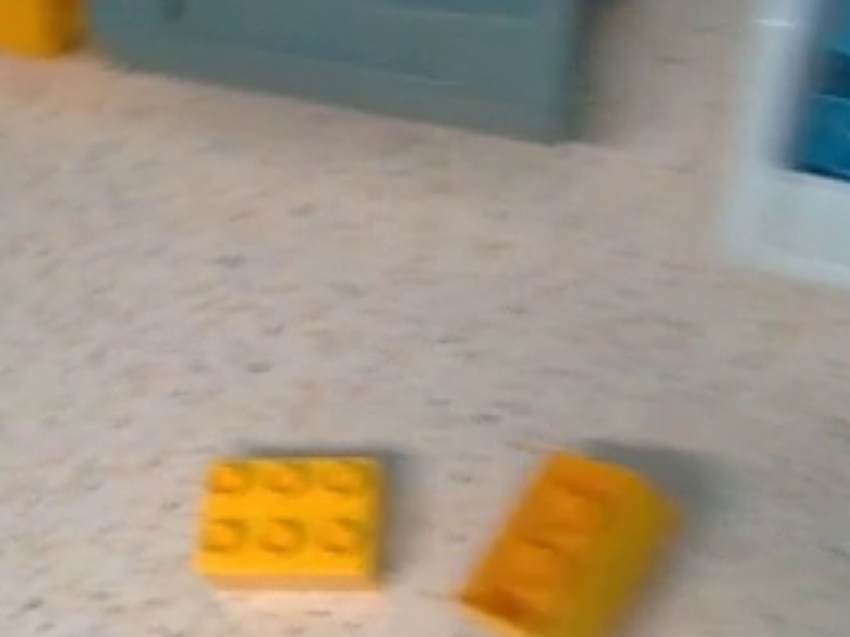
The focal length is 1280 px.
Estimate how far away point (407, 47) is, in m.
0.358
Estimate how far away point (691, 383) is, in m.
0.347
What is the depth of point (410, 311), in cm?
37.8
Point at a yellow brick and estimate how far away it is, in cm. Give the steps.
Position in the image: (282, 521)
Endpoints: (204, 522), (377, 522)
Size in the image = 377 - 204 = 173 px
True size: about 4.7 cm
Depth = focal length * true size / size in the image = 1280 * 4.7 / 173 = 34.8 cm
